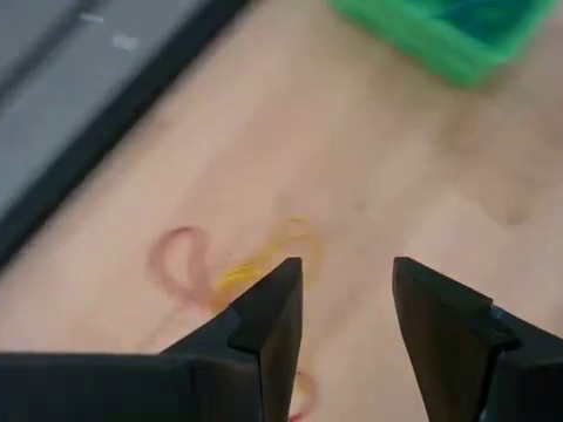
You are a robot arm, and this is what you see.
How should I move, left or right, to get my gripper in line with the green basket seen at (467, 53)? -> right
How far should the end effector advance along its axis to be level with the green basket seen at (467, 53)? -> 5.7 inches
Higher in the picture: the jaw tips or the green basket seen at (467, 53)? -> the green basket seen at (467, 53)
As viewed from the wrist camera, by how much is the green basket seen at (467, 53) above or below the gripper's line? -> 2.7 inches up
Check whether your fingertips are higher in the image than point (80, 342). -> yes
